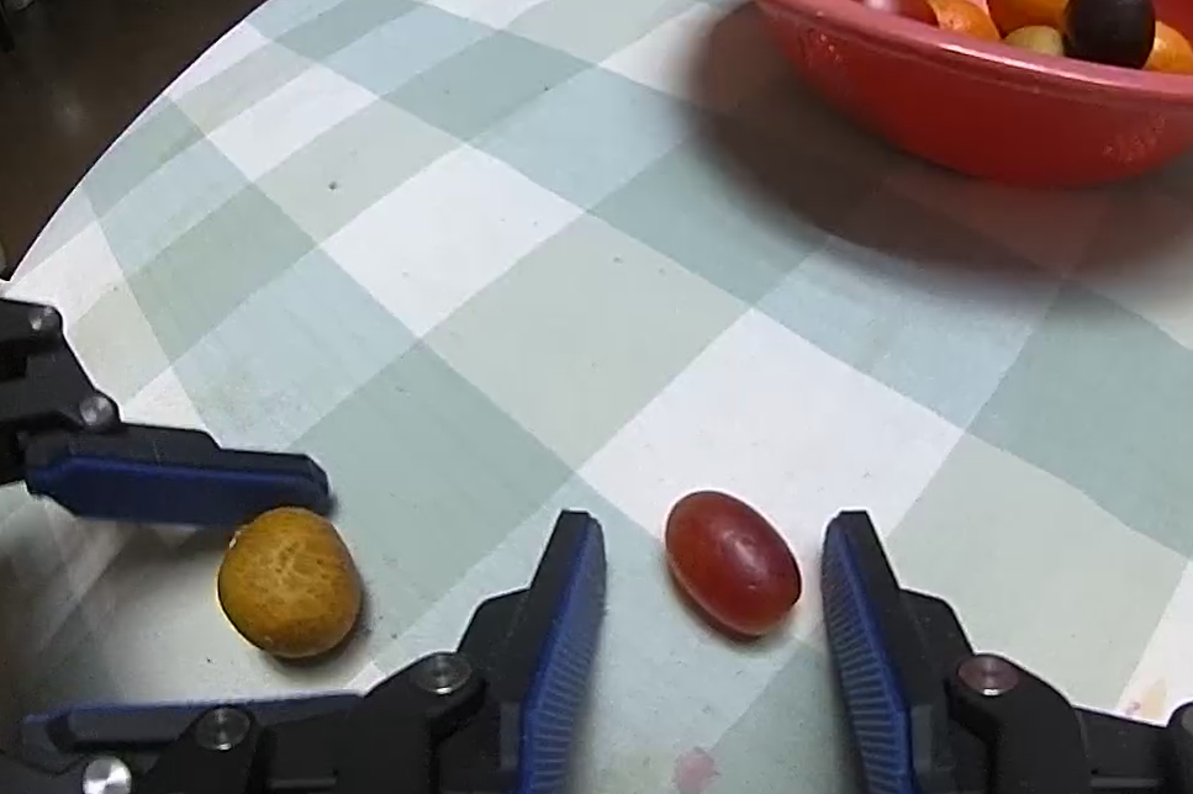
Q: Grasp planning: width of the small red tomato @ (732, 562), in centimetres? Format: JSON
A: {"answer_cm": 1.7}
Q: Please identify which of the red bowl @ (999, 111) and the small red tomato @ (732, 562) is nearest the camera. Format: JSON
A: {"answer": "small red tomato"}
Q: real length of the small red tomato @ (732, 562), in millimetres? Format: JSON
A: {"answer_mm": 26}
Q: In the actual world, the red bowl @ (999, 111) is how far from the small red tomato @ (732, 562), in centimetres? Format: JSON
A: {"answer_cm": 11.1}
